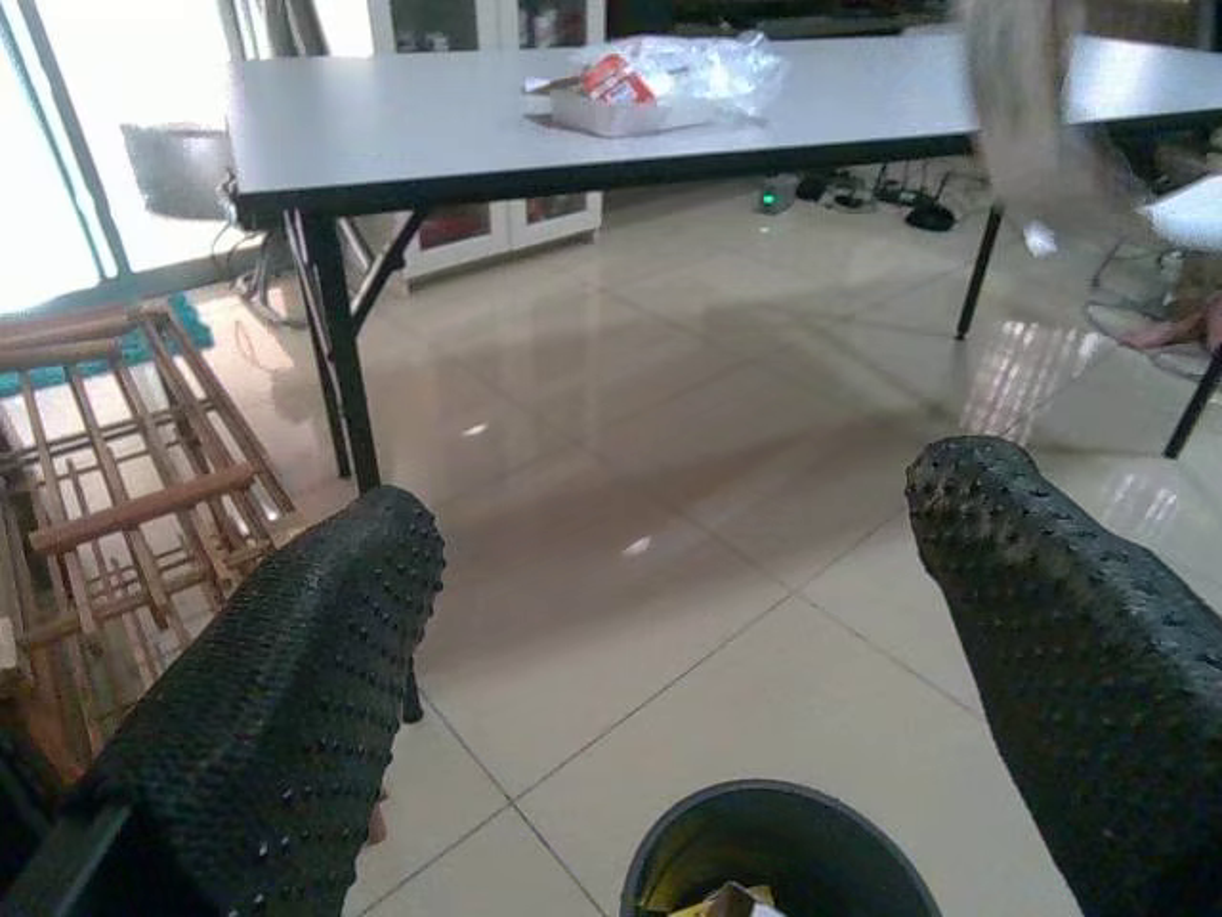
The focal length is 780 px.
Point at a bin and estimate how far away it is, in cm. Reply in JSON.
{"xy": [776, 860], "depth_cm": 73.7}
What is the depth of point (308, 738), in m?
0.065
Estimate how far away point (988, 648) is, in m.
0.082
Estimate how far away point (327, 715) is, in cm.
6.8
